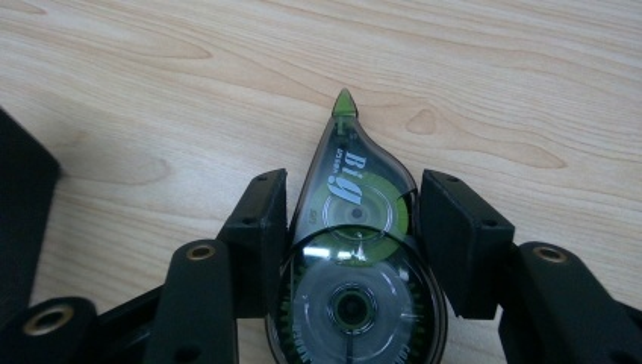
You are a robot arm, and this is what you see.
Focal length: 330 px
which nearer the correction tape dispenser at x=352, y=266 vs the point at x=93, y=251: correction tape dispenser at x=352, y=266
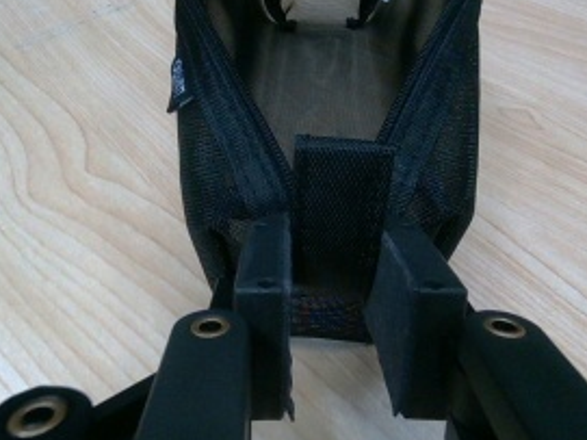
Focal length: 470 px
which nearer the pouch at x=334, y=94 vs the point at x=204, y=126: point at x=204, y=126
